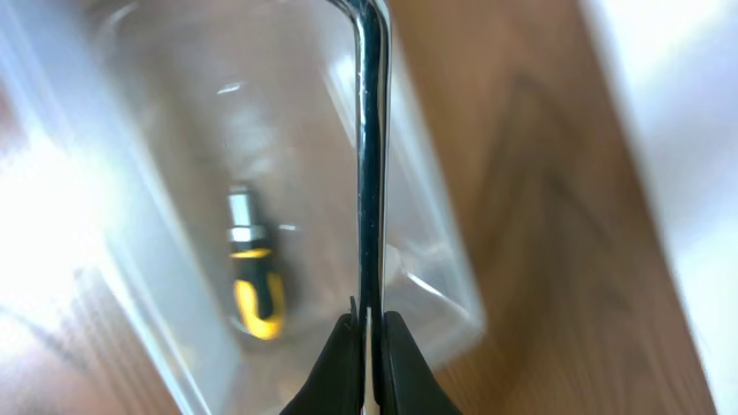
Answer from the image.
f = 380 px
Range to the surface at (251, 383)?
309 mm
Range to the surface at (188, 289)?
292 mm
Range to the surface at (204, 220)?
290 mm
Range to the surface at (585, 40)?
349 mm
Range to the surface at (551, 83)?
345 mm
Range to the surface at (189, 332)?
295 mm
